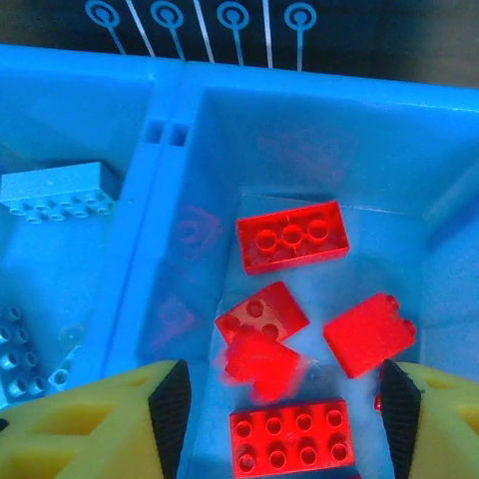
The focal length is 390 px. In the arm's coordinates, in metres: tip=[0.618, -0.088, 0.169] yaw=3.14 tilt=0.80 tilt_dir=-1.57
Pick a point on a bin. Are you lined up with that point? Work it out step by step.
Bin: pixel (360, 84)
Where the gripper would land if lowered vertically: (286, 376)
Offset right in the image ~ 0.032 m
Offset up in the image ~ 0.116 m
Image right, in the arm's axes = (cos(yaw), sin(yaw)) = (cos(3.14), sin(3.14)) = (-1.000, 0.002)
Image up, in the arm's axes = (-sin(yaw), cos(yaw)) = (-0.002, -1.000)
Move = offset right * image right + offset up * image up = 0.032 * (-1.000, 0.002) + 0.116 * (-0.002, -1.000) = (-0.032, -0.116) m
Target = tip + move = (0.618, -0.088) + (-0.032, -0.116) = (0.586, -0.204) m
Length of the move = sqrt((-0.032)**2 + (-0.116)**2) = 0.120 m
Lined up (within 0.02 m)? 0.120 >= 0.02, so no
